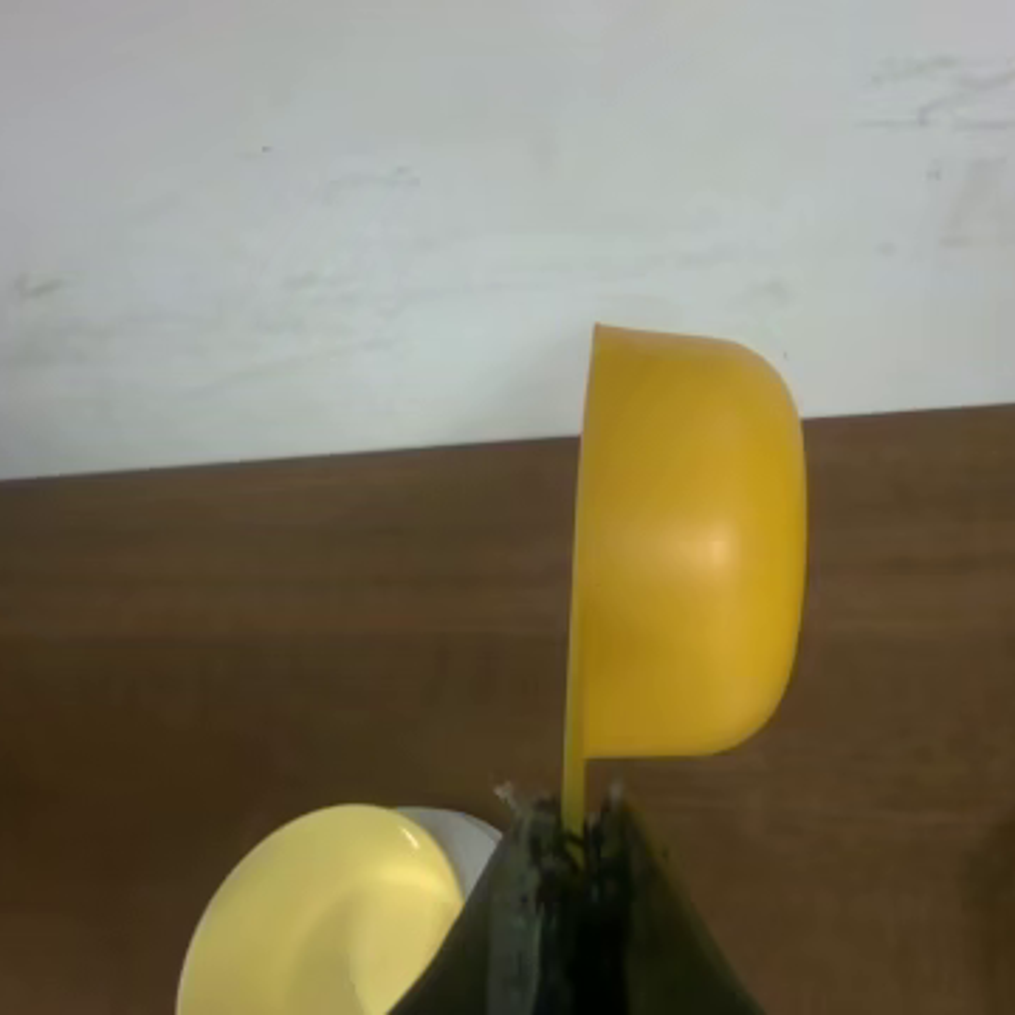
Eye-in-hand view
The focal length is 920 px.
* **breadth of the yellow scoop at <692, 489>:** 3 centimetres
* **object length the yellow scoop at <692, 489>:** 5 centimetres
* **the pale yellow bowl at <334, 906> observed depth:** 40 centimetres
